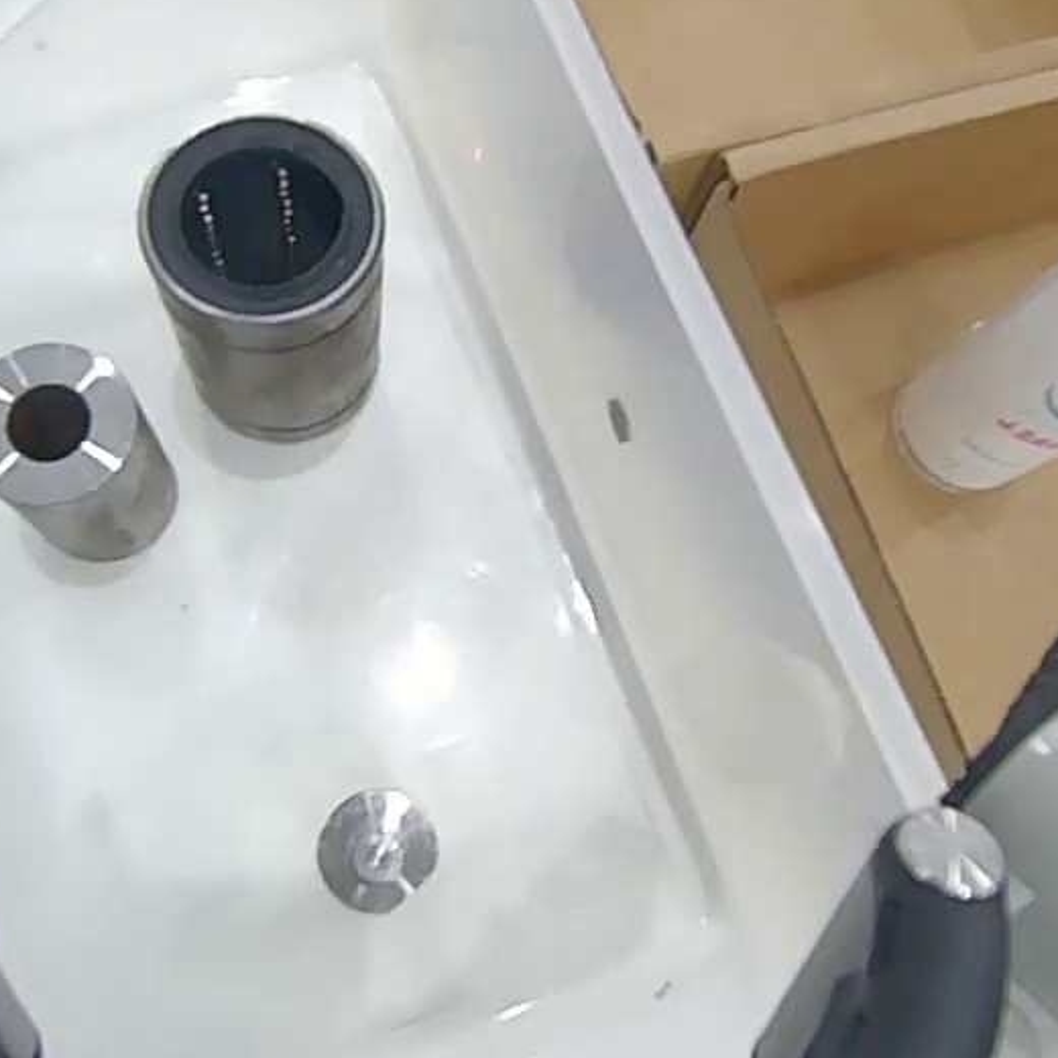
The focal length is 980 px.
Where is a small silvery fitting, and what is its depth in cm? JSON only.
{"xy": [49, 428], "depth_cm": 22.3}
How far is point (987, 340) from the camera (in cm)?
23.4
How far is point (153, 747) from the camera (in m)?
0.250
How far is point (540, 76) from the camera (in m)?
0.199
